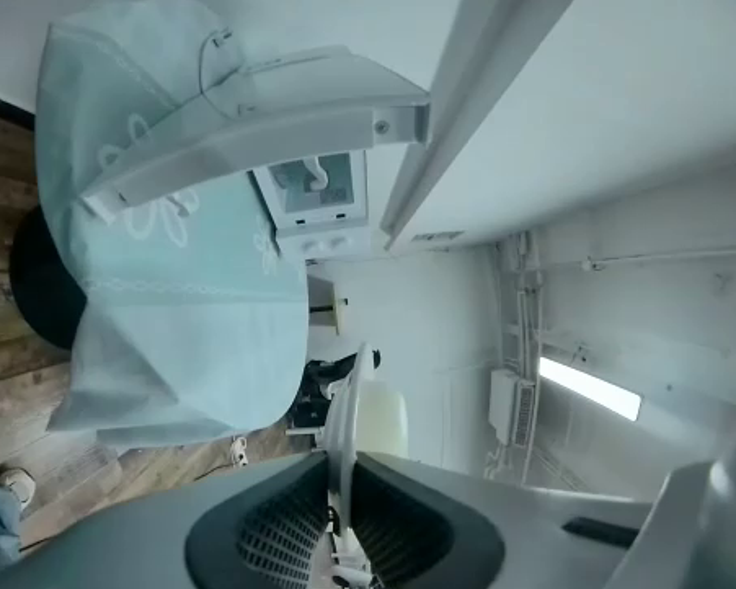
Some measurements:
Prompt: Where along the depth axis is point 544,229, counting from the camera (m)? No need to be exact.
Response: 2.8 meters.

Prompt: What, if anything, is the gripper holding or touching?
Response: It is not clear from this view whether the gripper is holding or touching anything.

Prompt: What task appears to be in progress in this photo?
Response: Possibly handling or arranging a cloth

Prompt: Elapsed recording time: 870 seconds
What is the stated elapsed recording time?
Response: The stated elapsed recording time is 870 seconds.

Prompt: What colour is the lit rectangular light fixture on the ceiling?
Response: The lit light fixture is white.

